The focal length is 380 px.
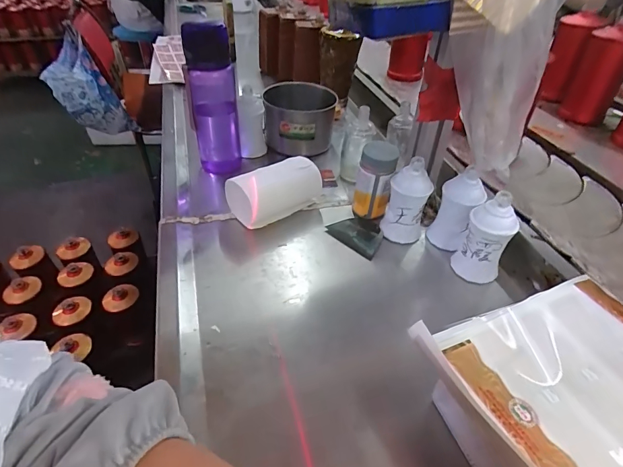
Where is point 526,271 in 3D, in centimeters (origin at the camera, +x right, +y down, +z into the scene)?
(29.2, 5.2, 51.9)

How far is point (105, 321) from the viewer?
970 mm

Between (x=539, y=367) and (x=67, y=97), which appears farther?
(x=67, y=97)

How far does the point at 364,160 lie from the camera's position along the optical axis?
535mm

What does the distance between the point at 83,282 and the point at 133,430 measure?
90.4 cm

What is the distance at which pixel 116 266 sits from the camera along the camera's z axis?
41.17 inches

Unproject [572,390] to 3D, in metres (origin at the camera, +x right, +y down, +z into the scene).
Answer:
(0.228, 0.138, 0.334)

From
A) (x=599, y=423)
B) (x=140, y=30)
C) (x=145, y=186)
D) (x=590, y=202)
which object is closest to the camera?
(x=599, y=423)

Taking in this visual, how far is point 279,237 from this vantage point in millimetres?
555

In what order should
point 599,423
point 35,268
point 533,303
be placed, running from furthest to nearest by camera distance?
point 35,268, point 533,303, point 599,423

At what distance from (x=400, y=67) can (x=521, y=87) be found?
692 mm

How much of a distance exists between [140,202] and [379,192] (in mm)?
1160

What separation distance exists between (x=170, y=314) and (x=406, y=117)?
0.479 metres

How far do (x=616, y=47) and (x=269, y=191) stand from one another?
72.2 centimetres

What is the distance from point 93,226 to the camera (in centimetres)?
147.4

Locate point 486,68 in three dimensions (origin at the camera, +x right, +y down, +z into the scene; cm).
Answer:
(17.7, -16.7, 38.5)

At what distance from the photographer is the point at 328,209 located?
605 mm

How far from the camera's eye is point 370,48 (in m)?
0.921

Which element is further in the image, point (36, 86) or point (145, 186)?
point (36, 86)

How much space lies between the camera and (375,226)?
0.562 metres

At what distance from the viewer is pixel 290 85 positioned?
75.2cm

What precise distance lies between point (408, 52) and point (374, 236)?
0.629 metres

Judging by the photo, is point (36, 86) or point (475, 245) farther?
point (36, 86)
